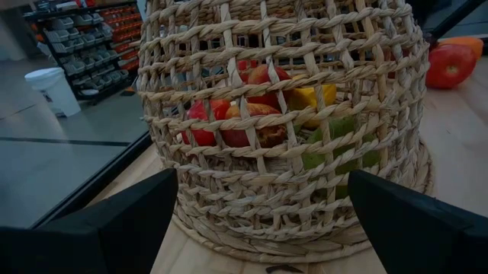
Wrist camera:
remaining gripper advance to the basket @ (x=263, y=208) ... 77 millimeters.
sideways alignment to the red apple @ (x=271, y=134) ... 10 millimeters to the right.
forward gap from the fingertips along the gripper's pointing direction to the red apple @ (x=271, y=134) ... 85 millimeters.
Own-frame vertical fingertip shift toward the basket @ (x=263, y=208) ... Down.
